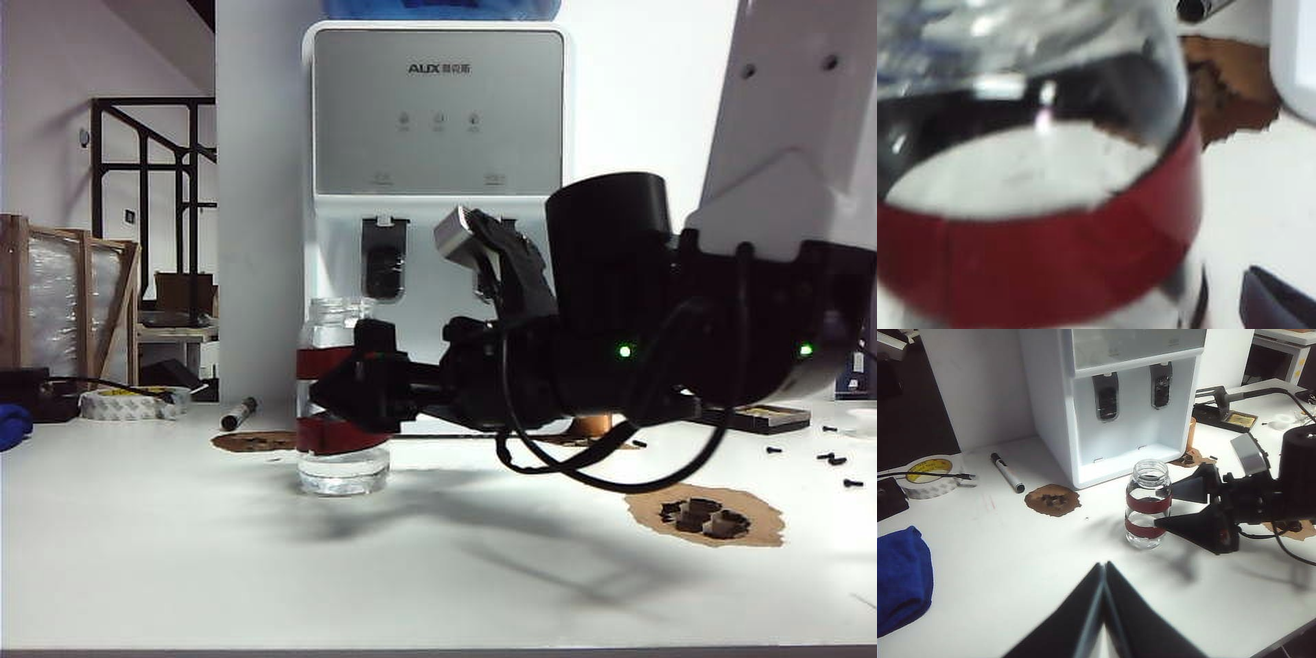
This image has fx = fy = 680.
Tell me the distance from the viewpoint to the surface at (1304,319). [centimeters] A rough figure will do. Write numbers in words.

Ten centimetres.

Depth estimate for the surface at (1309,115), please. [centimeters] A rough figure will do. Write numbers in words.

Twenty-nine centimetres.

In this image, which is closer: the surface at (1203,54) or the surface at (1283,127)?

The surface at (1283,127).

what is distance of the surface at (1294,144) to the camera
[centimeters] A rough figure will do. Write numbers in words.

Twenty-nine centimetres.

